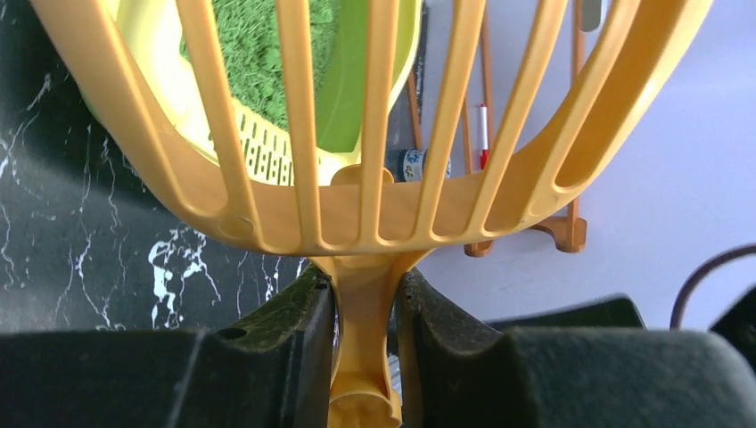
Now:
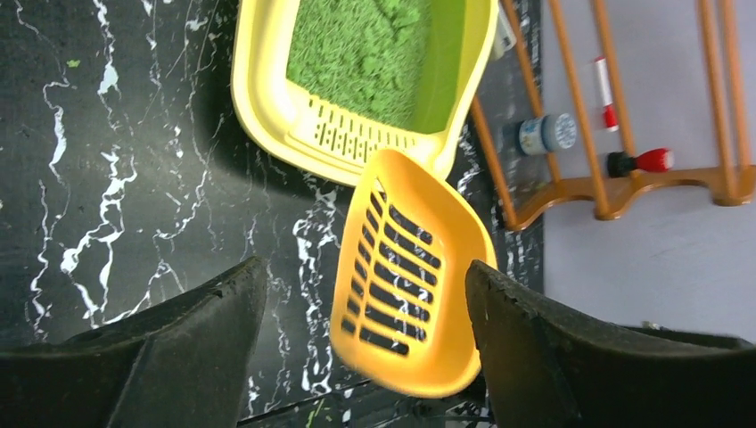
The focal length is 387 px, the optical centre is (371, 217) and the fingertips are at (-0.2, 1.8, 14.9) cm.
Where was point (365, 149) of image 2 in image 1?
[269, 162]
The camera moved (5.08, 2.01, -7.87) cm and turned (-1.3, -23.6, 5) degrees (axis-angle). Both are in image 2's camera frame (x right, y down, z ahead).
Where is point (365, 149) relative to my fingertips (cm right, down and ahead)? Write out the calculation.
In image 1: (269, 162)
Lens distortion: small
With the camera's turn undone = (269, 162) rotated by (1.3, 23.6, -5) degrees = (426, 156)
Disparity in x = 426 - 365 = 61 px
Pixels from centre = 426 - 371 = 55 px
Depth = (focal length × move right - pixels from centre × move ahead) / disparity = (387 × 5.08 - 55 × (-7.87)) / 61 = (1965.96 - (-432.85)) / 61 = 2398.81 / 61 = 39.3 cm
Right of the camera = (x - centre x) × depth / focal length = (365 - 371) × 39.3 / 387 = -0.6 cm
Down from the camera = (y - centre y) × depth / focal length = (149 - 217) × 39.3 / 387 = -6.9 cm
Offset = (right, down, depth) - fingertips = (-0.6, -6.9, 39.3) - (-0.2, 1.8, 14.9) = (-0.4, -8.7, 24.4) cm
Is that point where the fingertips would close? no
